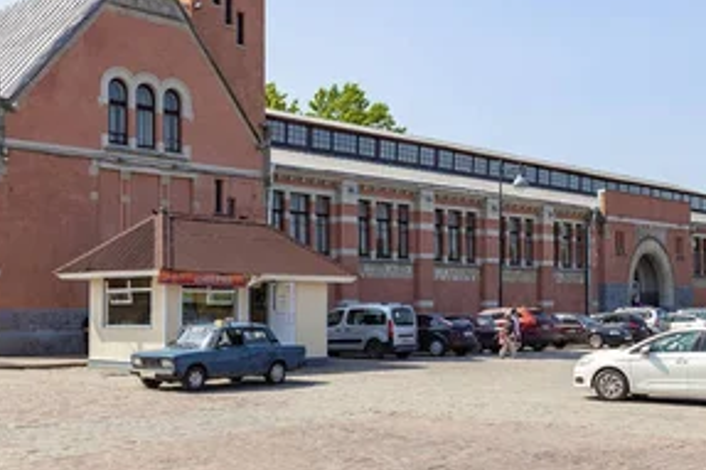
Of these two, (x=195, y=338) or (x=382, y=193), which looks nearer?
(x=195, y=338)

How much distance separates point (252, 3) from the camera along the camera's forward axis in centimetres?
4545

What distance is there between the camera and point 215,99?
134 ft

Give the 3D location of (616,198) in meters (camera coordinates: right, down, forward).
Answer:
(15.30, -2.24, 69.22)

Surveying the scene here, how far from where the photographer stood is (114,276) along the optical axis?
1216 inches

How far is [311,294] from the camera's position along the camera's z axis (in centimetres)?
3424

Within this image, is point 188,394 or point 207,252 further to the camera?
point 207,252

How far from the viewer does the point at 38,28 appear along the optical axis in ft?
125

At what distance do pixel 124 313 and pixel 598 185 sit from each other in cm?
5456

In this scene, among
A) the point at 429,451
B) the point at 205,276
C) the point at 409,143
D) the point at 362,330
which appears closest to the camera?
the point at 429,451

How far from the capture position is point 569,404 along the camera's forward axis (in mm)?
21913

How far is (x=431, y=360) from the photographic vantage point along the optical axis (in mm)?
35733

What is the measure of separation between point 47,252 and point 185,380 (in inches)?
490

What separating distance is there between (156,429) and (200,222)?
630 inches

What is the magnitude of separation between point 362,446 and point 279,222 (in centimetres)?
3260

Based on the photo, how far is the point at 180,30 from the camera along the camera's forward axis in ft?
129

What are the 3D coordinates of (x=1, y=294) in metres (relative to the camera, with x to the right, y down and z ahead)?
(-10.36, 1.76, 33.49)

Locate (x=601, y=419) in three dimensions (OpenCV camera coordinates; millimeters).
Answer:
(3961, 2936, 19337)

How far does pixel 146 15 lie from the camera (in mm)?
38119

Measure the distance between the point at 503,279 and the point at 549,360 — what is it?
894 inches

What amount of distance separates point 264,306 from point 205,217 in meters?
3.26

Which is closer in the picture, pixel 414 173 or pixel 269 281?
pixel 269 281

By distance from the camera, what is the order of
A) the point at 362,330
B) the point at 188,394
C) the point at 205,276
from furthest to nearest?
the point at 362,330 > the point at 205,276 > the point at 188,394
